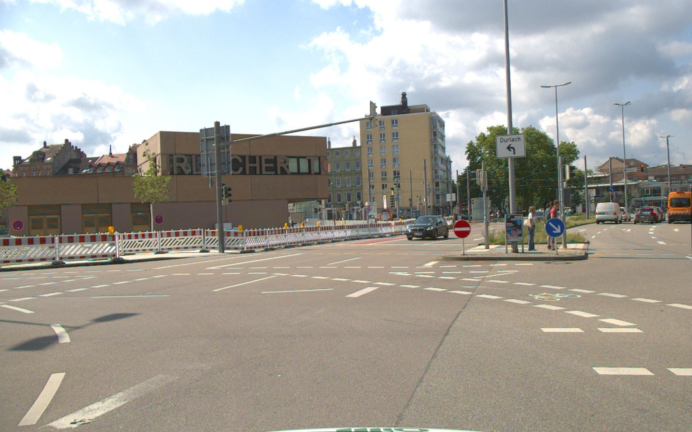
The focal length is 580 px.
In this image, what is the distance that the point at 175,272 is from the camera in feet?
54.8

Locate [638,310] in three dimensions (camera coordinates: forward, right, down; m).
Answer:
(8.78, 4.33, 1.40)

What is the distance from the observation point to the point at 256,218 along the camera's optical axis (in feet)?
142

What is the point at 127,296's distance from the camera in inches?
458

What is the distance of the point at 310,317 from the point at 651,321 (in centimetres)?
475

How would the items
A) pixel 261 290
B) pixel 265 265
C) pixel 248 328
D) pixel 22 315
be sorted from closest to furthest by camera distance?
pixel 248 328 < pixel 22 315 < pixel 261 290 < pixel 265 265

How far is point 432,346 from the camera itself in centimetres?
666

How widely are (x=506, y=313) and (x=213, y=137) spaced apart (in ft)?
76.5

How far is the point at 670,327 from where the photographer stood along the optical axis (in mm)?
7493

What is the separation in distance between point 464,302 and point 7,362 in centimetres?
684

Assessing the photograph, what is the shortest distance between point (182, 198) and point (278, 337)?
35174 mm

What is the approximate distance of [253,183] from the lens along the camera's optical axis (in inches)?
1705

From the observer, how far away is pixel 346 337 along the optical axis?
7.21 meters

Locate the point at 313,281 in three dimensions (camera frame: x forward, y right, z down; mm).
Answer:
(13573, -895, 1535)

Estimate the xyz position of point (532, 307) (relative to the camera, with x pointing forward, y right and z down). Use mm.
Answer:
(9279, 2882, 1449)

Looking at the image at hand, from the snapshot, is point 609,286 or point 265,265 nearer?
point 609,286

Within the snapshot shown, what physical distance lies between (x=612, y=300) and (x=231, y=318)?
248 inches

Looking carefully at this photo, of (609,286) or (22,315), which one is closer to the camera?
(22,315)

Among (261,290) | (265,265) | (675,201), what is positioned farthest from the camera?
(675,201)

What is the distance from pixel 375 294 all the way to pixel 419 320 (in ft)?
10.5

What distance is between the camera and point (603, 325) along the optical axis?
25.1ft

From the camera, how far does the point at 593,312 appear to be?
8760mm
